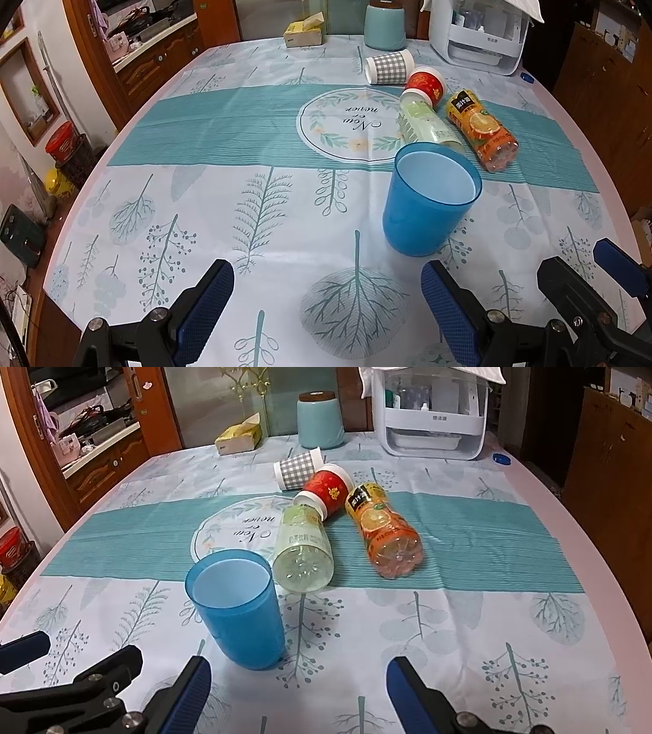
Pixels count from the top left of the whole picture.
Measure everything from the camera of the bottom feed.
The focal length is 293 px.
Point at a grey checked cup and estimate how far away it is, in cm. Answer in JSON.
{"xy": [298, 471], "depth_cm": 47.2}
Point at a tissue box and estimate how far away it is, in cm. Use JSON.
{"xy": [240, 439], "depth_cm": 68.1}
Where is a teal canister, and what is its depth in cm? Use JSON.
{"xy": [319, 418], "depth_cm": 59.4}
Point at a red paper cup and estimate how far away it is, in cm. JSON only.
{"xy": [329, 490], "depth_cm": 39.7}
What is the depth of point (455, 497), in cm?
44.8
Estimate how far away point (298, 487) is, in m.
0.50
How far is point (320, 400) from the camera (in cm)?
57.0
